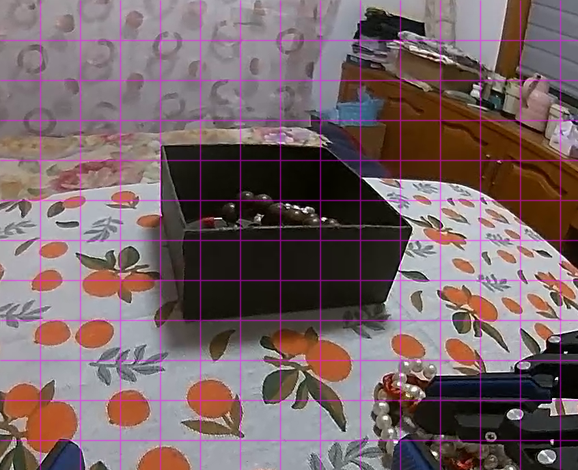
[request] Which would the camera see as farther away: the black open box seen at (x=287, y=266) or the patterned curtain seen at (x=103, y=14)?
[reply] The patterned curtain.
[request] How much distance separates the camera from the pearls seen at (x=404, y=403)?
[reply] Approximately 0.19 m.
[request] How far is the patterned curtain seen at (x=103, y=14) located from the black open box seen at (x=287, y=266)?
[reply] Approximately 1.98 m.
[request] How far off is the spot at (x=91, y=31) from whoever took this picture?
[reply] Approximately 1.66 m.
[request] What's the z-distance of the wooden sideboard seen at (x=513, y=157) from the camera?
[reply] Approximately 1.39 m.
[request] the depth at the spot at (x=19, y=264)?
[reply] Approximately 0.24 m.
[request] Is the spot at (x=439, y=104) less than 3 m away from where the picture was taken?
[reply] Yes.
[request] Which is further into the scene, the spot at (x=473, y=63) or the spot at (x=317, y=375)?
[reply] The spot at (x=473, y=63).
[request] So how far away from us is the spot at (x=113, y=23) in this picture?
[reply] Approximately 1.69 m.
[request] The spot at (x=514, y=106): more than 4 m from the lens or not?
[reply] No.
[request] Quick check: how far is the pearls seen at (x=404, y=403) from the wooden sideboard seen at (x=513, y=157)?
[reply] Approximately 1.49 m.
